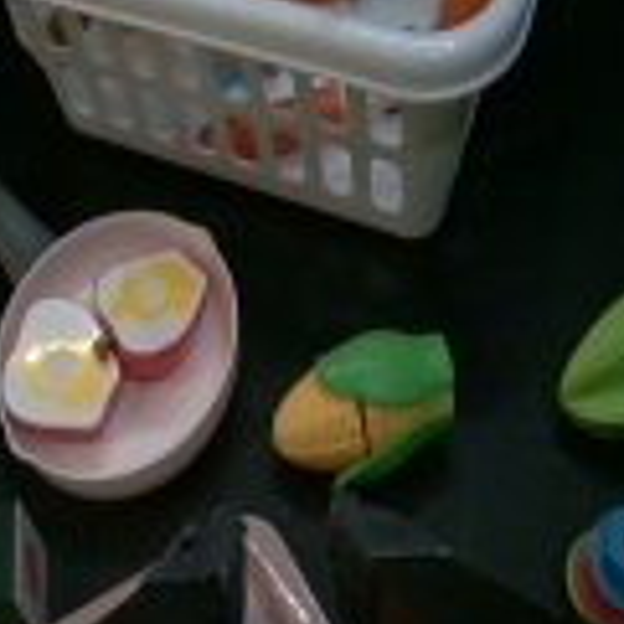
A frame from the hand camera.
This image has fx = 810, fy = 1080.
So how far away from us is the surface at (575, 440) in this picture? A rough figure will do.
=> 38 centimeters
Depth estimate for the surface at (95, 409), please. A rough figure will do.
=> 37 centimeters
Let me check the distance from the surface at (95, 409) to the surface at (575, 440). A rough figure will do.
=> 22 centimeters
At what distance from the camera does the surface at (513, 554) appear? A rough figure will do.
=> 35 centimeters
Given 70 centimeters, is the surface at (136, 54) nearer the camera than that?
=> yes
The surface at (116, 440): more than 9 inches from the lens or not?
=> yes
